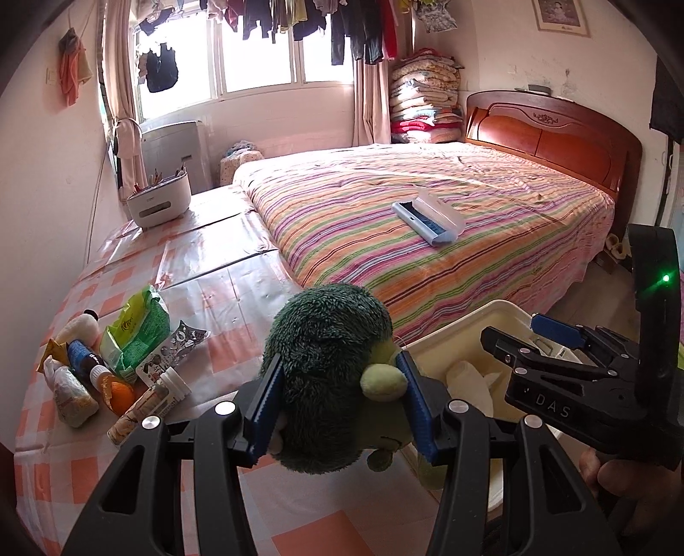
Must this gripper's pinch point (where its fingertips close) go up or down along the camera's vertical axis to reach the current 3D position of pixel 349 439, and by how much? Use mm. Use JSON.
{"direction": "down", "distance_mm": 26}

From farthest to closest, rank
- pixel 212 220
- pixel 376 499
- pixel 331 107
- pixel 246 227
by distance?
pixel 331 107 → pixel 212 220 → pixel 246 227 → pixel 376 499

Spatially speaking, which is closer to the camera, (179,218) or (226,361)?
(226,361)

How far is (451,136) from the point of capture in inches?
82.22

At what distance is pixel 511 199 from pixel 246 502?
2.731 feet

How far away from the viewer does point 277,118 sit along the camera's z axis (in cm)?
216.3

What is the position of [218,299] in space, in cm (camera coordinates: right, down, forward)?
(-17.0, 1.2, 33.3)

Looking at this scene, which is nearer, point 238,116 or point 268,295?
point 268,295

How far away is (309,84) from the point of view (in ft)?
6.825

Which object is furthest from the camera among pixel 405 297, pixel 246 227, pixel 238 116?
pixel 238 116

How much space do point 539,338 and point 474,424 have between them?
0.269 m

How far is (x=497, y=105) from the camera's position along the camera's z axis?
5.186ft

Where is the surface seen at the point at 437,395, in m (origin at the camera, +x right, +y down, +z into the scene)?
(0.033, 0.037, 0.082)

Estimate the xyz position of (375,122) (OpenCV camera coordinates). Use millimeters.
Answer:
(351, -1763, 2331)

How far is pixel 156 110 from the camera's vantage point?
5.226 ft

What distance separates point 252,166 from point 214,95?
5.142ft

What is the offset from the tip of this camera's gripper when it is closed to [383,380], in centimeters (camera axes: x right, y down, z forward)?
(1.6, -0.1, -3.7)

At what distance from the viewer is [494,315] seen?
0.933 feet

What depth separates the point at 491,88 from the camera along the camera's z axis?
1.564m

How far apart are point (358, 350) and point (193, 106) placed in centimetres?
278.1

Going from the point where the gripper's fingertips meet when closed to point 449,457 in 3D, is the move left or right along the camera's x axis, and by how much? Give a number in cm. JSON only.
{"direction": "right", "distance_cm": 3.1}

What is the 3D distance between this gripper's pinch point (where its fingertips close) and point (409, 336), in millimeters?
229

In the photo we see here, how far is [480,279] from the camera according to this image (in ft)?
1.279

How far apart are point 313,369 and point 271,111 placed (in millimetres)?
2778

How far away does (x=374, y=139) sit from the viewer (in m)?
2.438

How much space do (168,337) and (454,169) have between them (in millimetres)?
1058

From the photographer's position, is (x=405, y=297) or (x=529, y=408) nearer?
(x=529, y=408)
